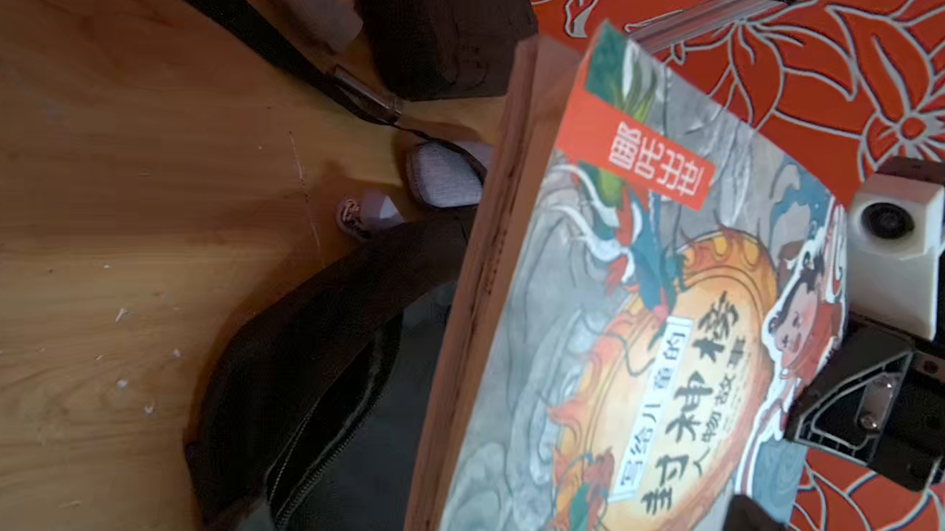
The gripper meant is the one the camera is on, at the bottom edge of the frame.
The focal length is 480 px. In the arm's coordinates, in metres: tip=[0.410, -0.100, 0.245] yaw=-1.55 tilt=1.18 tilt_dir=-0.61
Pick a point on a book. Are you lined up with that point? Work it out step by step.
Book: at (646, 321)
Where the gripper would land if it went straight down: (65, 489)
Error right in the image: about 0.051 m
Error up in the image: about 0.046 m
Image right, in the arm's axes = (cos(yaw), sin(yaw)) = (cos(-1.55), sin(-1.55)) = (0.021, -1.000)
Image up, in the arm's axes = (-sin(yaw), cos(yaw)) = (1.000, 0.021)
Move = error right * image right + error up * image up = 0.051 * (0.021, -1.000) + 0.046 * (1.000, 0.021) = (0.047, -0.050) m
Goal = tip + move = (0.410, -0.100) + (0.047, -0.050) = (0.457, -0.150) m
Distance to move = sqrt(0.047^2 + (-0.050)^2) = 0.069 m
Lined up (within 0.02 m)? 0.069 >= 0.02, so no
